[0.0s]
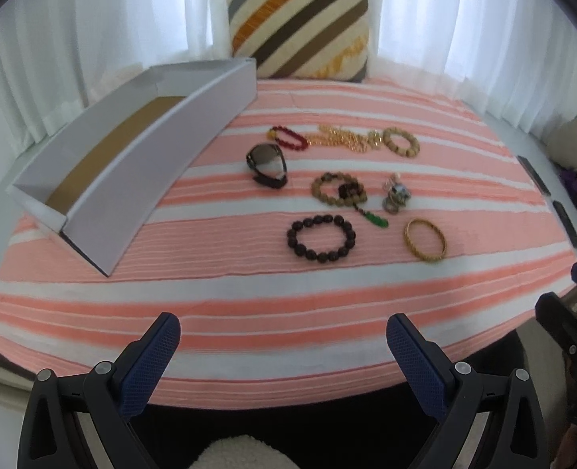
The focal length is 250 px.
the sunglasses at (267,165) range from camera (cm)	37
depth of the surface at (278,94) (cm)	53
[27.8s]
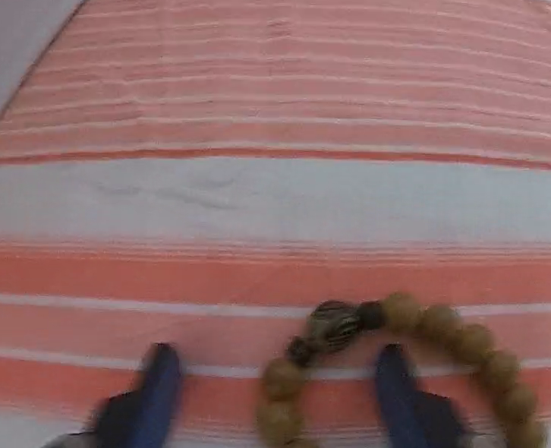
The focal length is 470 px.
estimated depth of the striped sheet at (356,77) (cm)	15
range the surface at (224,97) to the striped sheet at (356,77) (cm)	4
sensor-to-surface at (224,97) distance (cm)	14
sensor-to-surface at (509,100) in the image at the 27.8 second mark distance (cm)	14
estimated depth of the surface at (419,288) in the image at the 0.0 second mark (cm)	26
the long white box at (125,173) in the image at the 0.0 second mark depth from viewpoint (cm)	24
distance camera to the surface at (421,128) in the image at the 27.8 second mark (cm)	14
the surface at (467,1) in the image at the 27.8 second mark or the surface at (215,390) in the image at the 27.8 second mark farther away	surface at (467,1) in the image at the 27.8 second mark
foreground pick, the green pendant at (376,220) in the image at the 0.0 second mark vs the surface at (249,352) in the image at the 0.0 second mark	surface at (249,352) in the image at the 0.0 second mark
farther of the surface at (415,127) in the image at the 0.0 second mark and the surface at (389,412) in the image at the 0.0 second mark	surface at (415,127) in the image at the 0.0 second mark
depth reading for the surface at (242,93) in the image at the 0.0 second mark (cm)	44
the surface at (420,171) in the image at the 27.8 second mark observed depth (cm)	14
